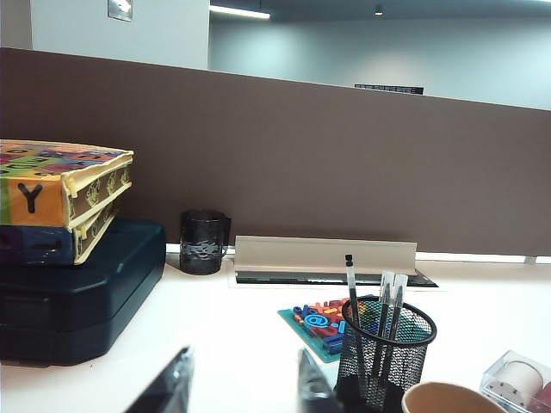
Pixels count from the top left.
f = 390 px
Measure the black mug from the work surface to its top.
0.097 m
